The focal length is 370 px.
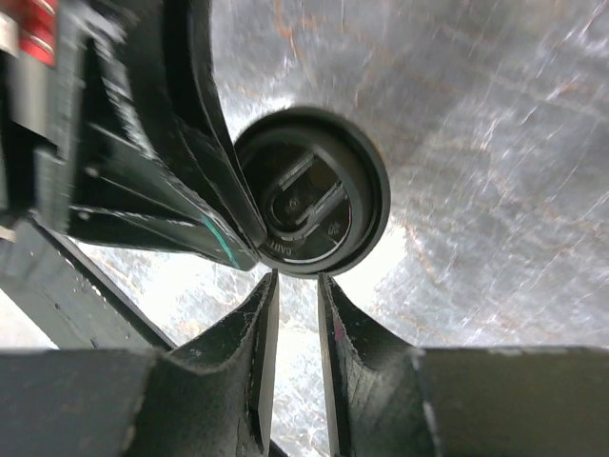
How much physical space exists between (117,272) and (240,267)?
26.5 cm

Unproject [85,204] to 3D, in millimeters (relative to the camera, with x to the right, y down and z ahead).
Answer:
(-78, -9, 133)

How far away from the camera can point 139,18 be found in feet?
0.276

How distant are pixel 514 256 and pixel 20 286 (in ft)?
1.686

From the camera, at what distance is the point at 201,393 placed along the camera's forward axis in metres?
0.048

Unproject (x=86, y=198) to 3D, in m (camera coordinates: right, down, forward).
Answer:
(-0.078, -0.011, 0.133)

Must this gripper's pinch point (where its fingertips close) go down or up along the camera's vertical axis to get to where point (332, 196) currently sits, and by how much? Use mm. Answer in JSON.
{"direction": "up", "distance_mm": 36}

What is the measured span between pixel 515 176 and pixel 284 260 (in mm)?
161

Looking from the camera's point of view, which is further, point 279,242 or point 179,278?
point 179,278

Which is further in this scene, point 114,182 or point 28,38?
point 114,182

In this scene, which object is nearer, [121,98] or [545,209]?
[121,98]

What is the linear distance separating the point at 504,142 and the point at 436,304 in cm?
12.3

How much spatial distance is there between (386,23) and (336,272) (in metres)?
0.165

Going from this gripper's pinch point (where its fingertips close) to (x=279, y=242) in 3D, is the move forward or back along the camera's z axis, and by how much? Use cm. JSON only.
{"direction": "forward", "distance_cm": 3.8}

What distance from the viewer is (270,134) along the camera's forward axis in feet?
0.566

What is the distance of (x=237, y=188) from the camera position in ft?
0.540

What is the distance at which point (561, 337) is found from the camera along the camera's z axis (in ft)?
0.840

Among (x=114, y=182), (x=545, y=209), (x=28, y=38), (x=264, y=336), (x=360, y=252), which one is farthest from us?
(x=545, y=209)

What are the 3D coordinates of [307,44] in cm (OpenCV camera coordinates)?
(0.4, -12.8, 25.6)

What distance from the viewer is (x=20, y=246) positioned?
1.364 ft

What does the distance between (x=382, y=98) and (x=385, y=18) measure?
4.9cm

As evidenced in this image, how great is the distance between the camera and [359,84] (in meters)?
0.253

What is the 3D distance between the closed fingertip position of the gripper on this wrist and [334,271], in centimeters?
4.4

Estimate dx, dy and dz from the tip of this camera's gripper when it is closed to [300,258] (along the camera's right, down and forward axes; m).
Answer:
(0.001, -0.006, 0.037)

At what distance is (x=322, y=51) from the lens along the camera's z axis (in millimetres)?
254

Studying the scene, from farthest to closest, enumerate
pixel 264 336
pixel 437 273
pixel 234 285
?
pixel 234 285 > pixel 437 273 > pixel 264 336

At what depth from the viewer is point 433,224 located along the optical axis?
263mm
